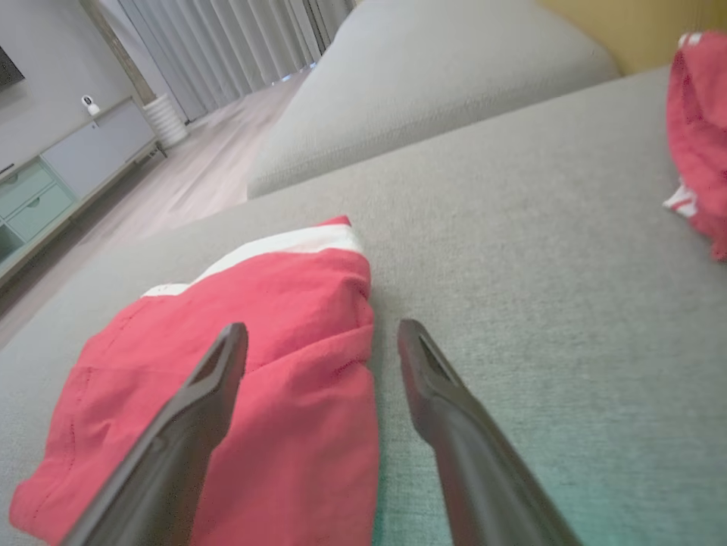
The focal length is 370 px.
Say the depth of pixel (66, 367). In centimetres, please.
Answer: 28.3 cm.
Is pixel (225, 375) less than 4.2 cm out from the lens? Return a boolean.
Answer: False
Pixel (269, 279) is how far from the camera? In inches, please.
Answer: 6.9 in.
